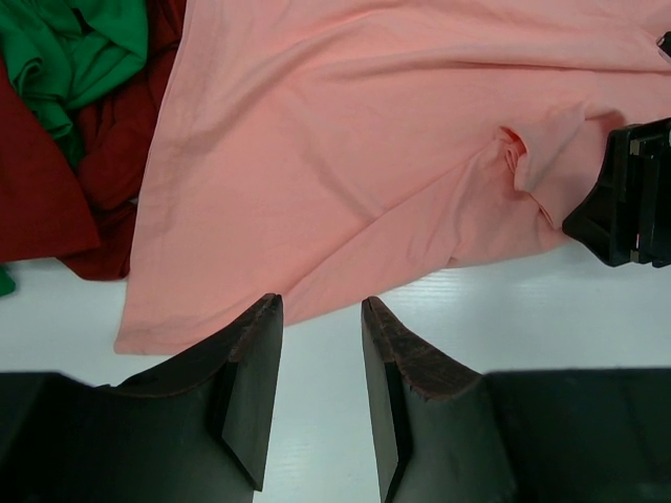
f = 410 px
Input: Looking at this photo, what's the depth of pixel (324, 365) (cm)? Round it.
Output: 36 cm.
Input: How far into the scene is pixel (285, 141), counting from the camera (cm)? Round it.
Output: 38 cm.
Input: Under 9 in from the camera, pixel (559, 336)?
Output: No.
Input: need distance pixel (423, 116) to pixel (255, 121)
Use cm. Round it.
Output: 16 cm.
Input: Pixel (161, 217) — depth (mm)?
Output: 359 mm.
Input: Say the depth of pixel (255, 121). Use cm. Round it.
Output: 38 cm.
